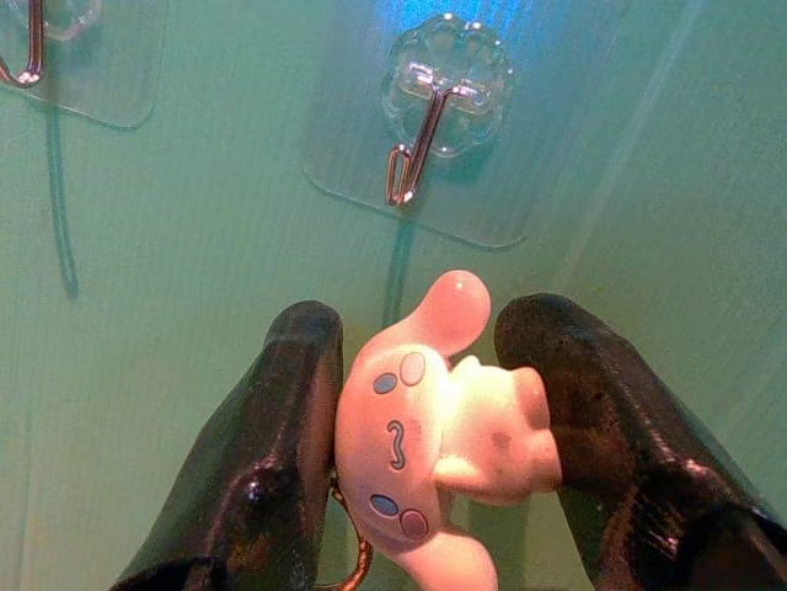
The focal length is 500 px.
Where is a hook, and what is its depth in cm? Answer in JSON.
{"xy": [400, 191], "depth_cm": 11.1}
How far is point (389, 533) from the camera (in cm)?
7.8
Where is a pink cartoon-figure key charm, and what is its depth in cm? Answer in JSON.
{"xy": [431, 431], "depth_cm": 7.6}
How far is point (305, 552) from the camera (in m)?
0.067
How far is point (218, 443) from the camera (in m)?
0.065
